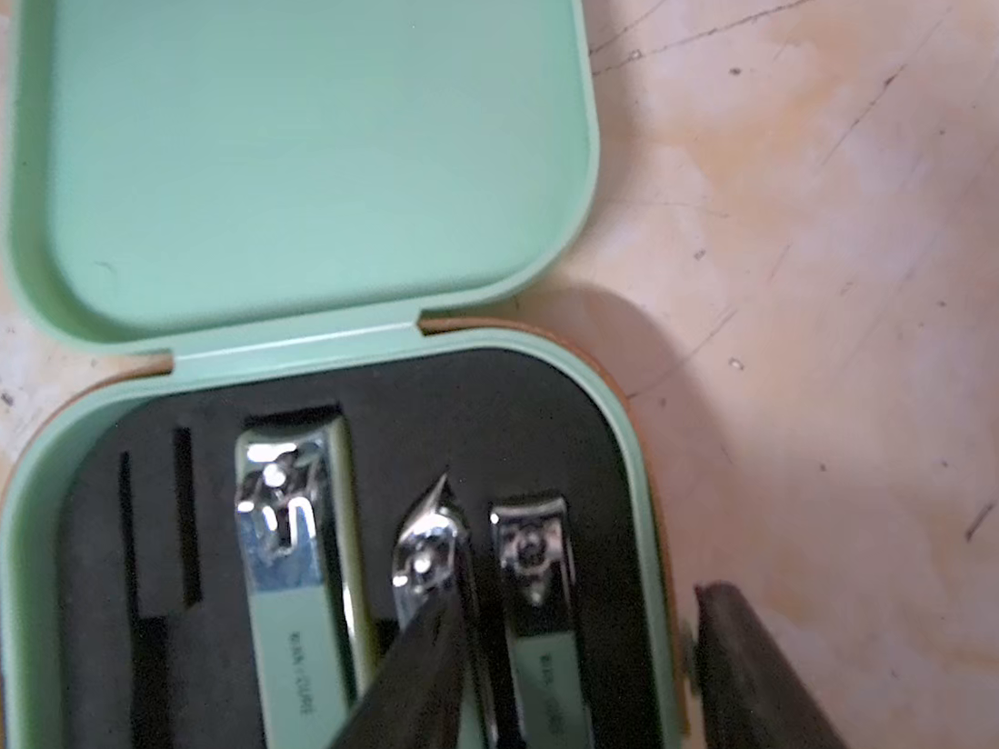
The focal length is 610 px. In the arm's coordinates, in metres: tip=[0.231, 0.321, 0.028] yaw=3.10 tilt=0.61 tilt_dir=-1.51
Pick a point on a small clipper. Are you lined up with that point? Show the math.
Small clipper: pixel (538, 578)
Spot straight below the gripper: (575, 629)
Gap right in the image ~ -0.006 m
Gap up in the image ~ 0.008 m
Image right, in the arm's axes = (cos(yaw), sin(yaw)) = (cos(3.10), sin(3.10)) = (-0.999, 0.042)
Image up, in the arm's axes = (-sin(yaw), cos(yaw)) = (-0.042, -0.999)
Move = gap right * image right + gap up * image up = -0.006 * (-0.999, 0.042) + 0.008 * (-0.042, -0.999) = (0.006, -0.008) m
Target = tip + move = (0.231, 0.321) + (0.006, -0.008) = (0.237, 0.313) m
Distance to move = sqrt(0.006**2 + (-0.008)**2) = 0.010 m
Lined up (within 0.02 m)? 0.010 < 0.02, so yes
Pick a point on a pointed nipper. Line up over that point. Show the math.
Pointed nipper: pixel (429, 542)
Spot straight below the gripper: (575, 629)
Gap right in the image ~ -0.025 m
Gap up in the image ~ 0.012 m
Image right, in the arm's axes = (cos(yaw), sin(yaw)) = (cos(3.10), sin(3.10)) = (-0.999, 0.042)
Image up, in the arm's axes = (-sin(yaw), cos(yaw)) = (-0.042, -0.999)
Move = gap right * image right + gap up * image up = -0.025 * (-0.999, 0.042) + 0.012 * (-0.042, -0.999) = (0.024, -0.013) m
Target = tip + move = (0.231, 0.321) + (0.024, -0.013) = (0.255, 0.308) m
Distance to move = sqrt(0.024**2 + (-0.013)**2) = 0.027 m
Already lined up (within 0.02 m)? 0.027 >= 0.02, so no
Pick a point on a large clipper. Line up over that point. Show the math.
Large clipper: pixel (293, 560)
Spot straight below the gripper: (575, 629)
Gap right in the image ~ -0.047 m
Gap up in the image ~ 0.010 m
Image right, in the arm's axes = (cos(yaw), sin(yaw)) = (cos(3.10), sin(3.10)) = (-0.999, 0.042)
Image up, in the arm's axes = (-sin(yaw), cos(yaw)) = (-0.042, -0.999)
Move = gap right * image right + gap up * image up = -0.047 * (-0.999, 0.042) + 0.010 * (-0.042, -0.999) = (0.047, -0.012) m
Target = tip + move = (0.231, 0.321) + (0.047, -0.012) = (0.278, 0.309) m
Distance to move = sqrt(0.047**2 + (-0.012)**2) = 0.049 m
Already lined up (within 0.02 m)? 0.049 >= 0.02, so no
